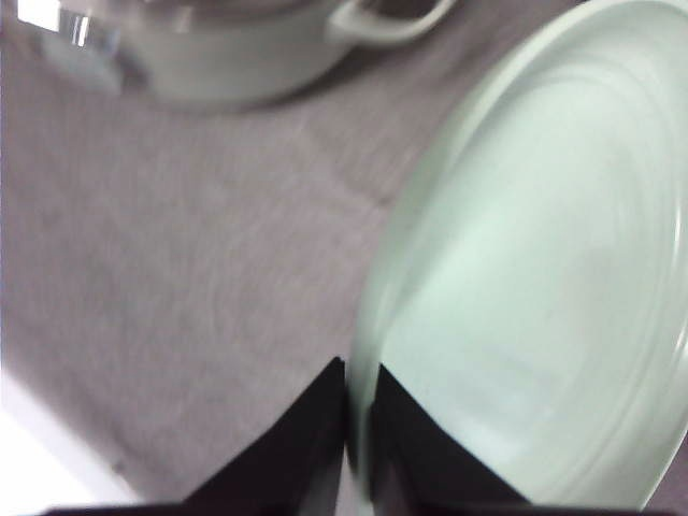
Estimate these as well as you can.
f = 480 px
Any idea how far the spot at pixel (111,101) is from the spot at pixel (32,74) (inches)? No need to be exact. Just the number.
2
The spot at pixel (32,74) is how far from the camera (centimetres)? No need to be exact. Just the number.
30
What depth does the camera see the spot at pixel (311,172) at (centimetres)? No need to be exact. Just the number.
34
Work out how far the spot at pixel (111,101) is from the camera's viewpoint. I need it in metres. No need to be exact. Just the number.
0.31
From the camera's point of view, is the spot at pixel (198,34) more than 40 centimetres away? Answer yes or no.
no
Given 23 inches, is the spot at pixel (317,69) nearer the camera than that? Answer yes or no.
yes
